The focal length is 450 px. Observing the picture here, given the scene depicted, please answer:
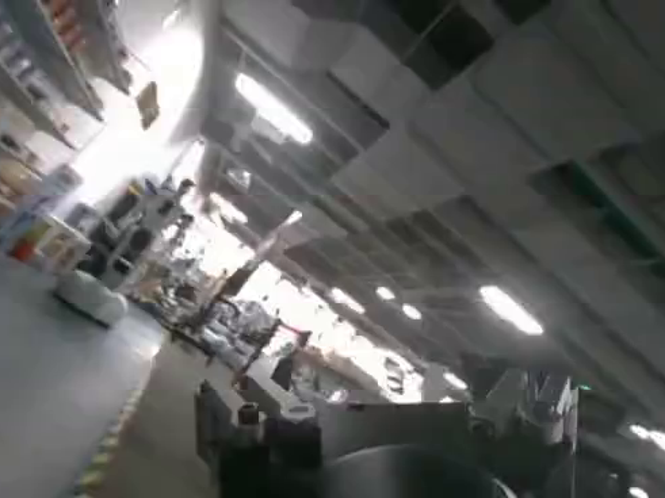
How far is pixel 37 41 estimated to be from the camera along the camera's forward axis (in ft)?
9.600

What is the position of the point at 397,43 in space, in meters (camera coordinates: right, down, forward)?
(0.657, -2.052, 4.483)

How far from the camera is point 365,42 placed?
478.5 cm

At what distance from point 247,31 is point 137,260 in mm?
3233

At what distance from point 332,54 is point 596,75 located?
3514 mm

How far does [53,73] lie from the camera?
3.498 metres

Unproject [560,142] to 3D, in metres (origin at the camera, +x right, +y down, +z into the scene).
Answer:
(1.691, -0.789, 3.227)

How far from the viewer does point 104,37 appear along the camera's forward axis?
327.4 cm

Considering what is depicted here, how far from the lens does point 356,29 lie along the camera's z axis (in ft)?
15.440

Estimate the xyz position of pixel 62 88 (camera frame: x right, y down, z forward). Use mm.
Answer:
(-2185, -1302, 3789)

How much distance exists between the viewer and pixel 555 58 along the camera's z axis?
107.53 inches

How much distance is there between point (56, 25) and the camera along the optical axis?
102.14 inches

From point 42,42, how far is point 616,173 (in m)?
4.389

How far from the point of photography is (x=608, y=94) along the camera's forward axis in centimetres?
265.1

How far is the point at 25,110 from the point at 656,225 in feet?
16.718

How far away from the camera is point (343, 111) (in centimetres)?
618.9

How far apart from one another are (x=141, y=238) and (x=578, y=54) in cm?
480.7

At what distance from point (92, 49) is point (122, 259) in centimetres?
268.7
